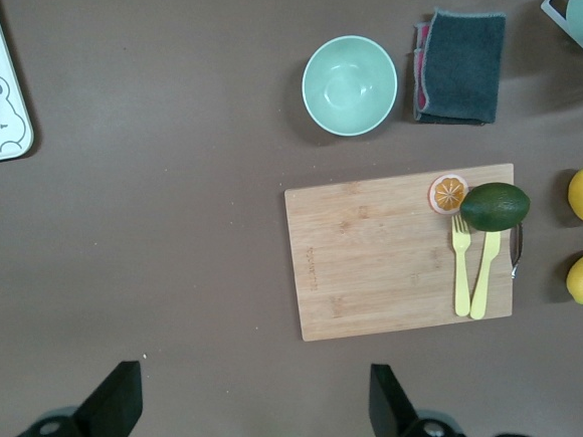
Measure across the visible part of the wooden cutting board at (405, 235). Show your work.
Real size: about 23.6 cm
Endpoints: (398, 177), (416, 326)
Size in pixels = sqrt((416 - 398)^2 + (326 - 177)^2) = 150 px
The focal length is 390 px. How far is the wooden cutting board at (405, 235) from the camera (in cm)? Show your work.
Distance from the camera = focal length * real size / size in pixels = 390 * 23.6 / 150 = 61.4 cm
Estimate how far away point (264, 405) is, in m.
0.65
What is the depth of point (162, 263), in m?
0.60
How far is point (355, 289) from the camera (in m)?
0.59
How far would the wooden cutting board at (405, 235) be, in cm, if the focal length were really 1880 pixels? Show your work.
Distance from the camera = focal length * real size / size in pixels = 1880 * 23.6 / 150 = 295.8 cm
